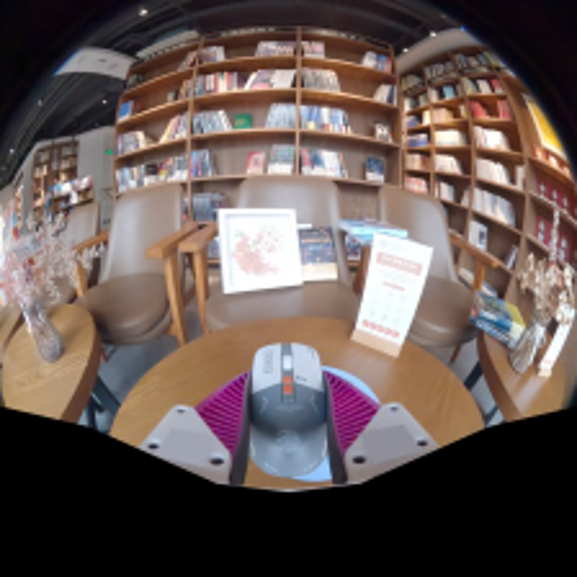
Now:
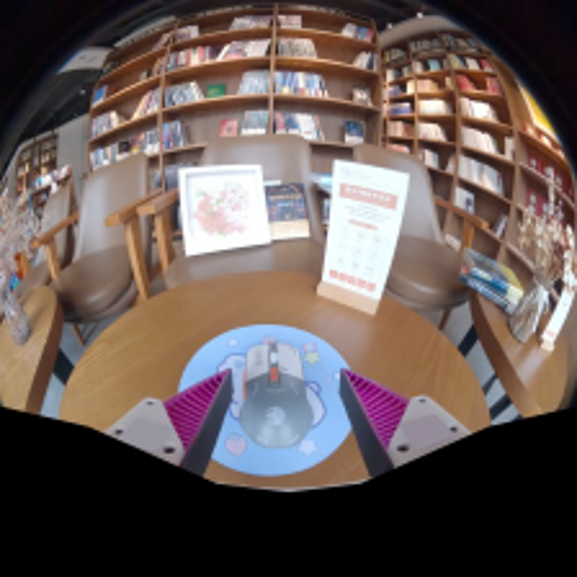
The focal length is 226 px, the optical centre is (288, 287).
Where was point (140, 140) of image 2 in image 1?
[168, 165]
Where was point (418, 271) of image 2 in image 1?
[434, 312]
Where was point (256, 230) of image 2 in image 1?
[289, 272]
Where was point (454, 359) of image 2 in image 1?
[459, 391]
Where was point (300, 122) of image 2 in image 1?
[324, 158]
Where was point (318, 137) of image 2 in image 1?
[341, 175]
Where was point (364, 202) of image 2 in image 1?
[395, 268]
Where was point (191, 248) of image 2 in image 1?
[229, 286]
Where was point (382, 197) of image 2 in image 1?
[411, 265]
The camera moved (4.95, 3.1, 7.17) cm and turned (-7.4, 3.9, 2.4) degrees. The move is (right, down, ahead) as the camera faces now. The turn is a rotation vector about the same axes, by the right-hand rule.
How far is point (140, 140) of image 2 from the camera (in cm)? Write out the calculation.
In image 1: (168, 165)
Lens distortion: too large to triangulate
Estimated depth ≈ 126.0 cm
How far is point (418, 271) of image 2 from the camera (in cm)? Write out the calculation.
In image 1: (434, 312)
Lens distortion: too large to triangulate
Estimated depth ≈ 65.1 cm
